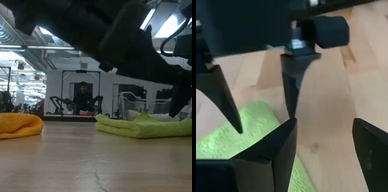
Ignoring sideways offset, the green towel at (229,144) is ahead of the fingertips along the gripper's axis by 84 millimetres.
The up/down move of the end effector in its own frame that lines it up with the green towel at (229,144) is 72 millimetres down.
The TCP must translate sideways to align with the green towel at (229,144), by 111 millimetres left.
